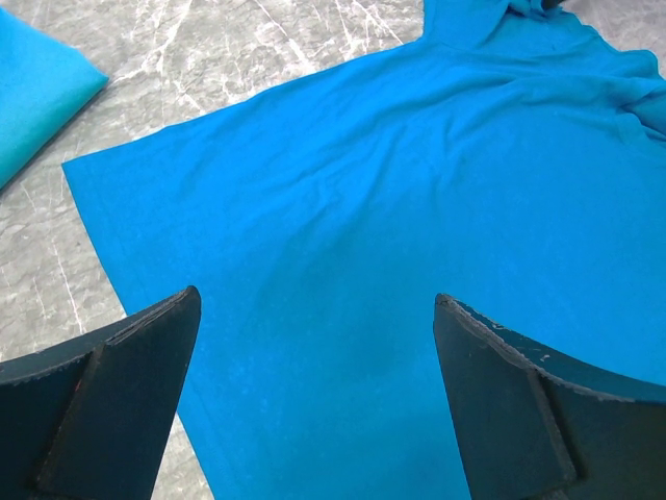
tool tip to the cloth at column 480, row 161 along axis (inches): 10
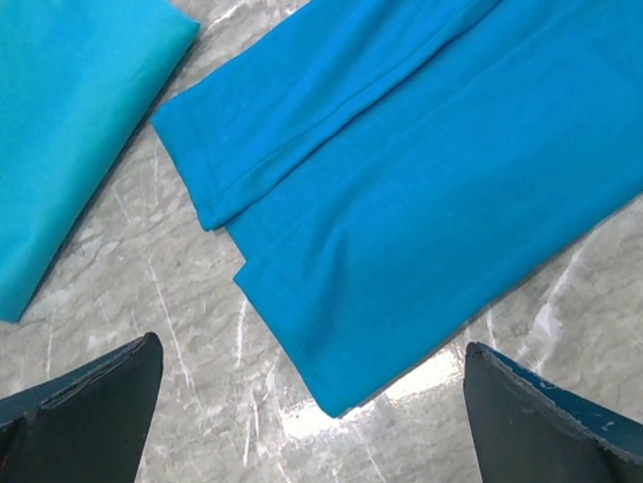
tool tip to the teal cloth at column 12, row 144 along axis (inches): 9
